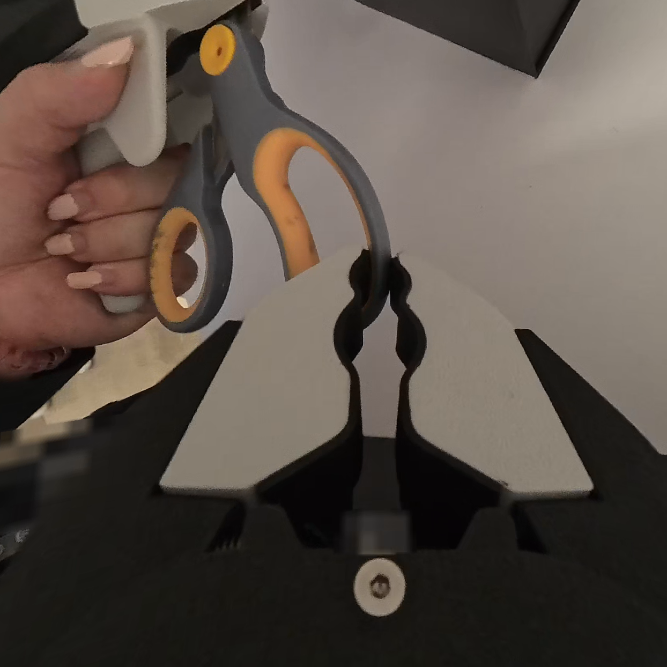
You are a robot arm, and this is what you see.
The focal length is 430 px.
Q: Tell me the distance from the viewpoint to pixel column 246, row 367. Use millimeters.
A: It's about 87 mm away.
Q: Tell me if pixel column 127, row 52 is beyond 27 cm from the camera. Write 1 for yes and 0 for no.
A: 0
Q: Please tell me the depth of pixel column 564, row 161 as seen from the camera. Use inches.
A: 11.2 in, roughly.
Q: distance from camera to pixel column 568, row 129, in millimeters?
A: Close to 279 mm.
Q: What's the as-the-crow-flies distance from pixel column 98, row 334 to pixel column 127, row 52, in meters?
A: Just about 0.124 m.
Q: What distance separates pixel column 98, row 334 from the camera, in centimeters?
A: Maybe 21.8 cm.
